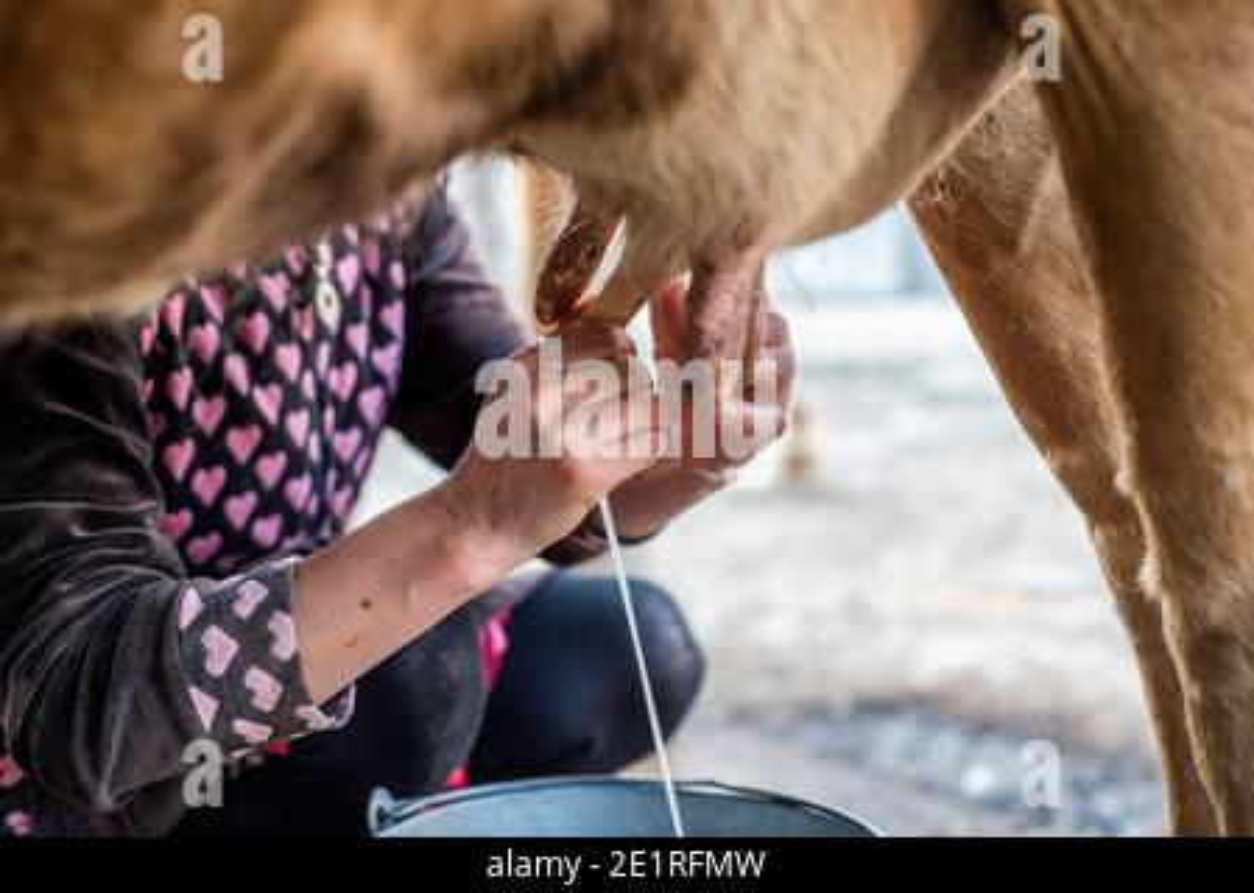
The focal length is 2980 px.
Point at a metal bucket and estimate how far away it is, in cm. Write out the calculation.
Pixel: (607, 813)
Edges: (372, 813), (875, 835)
Size in pixels = sqrt((875 - 372)^2 + (835 - 813)^2) = 503 px
Real size ≈ 29.0 cm
Depth = focal length * real size / size in pixels = 2980 * 29.0 / 503 = 171.8 cm
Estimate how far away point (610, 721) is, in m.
1.90
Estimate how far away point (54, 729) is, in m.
1.51
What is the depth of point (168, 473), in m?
1.63
